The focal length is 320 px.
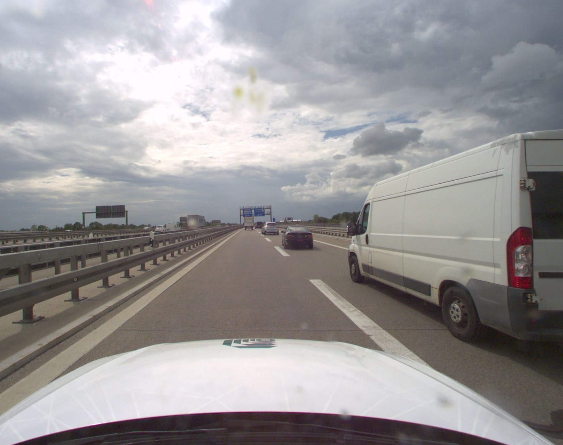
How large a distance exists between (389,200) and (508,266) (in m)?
2.97

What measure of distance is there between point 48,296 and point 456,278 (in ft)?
18.4

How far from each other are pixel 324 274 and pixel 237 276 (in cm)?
250

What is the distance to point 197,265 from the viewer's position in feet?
37.7

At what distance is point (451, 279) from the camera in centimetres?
448

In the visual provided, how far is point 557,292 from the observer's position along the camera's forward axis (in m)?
3.06

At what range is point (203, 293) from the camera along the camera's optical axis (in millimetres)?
6789

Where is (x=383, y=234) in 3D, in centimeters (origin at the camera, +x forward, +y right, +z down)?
(654, 196, 23)

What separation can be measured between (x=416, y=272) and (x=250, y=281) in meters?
4.17

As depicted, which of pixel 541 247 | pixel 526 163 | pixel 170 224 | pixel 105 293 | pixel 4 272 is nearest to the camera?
pixel 541 247

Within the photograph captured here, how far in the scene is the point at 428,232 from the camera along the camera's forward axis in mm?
4998

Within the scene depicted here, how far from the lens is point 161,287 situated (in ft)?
24.5

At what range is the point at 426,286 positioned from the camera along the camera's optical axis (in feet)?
16.6

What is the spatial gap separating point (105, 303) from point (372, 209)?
18.9ft

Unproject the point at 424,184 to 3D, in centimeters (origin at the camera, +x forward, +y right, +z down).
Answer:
(520, 216, -58)

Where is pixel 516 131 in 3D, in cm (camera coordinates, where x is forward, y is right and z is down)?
(354, 235, -91)

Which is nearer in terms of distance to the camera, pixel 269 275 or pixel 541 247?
pixel 541 247

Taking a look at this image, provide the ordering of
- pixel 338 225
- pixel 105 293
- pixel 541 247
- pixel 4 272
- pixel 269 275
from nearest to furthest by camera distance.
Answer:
pixel 541 247, pixel 4 272, pixel 105 293, pixel 269 275, pixel 338 225

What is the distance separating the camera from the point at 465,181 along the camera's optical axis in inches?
168

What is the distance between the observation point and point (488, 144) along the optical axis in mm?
3996

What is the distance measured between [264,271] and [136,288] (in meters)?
4.09

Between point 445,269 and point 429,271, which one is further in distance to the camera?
point 429,271
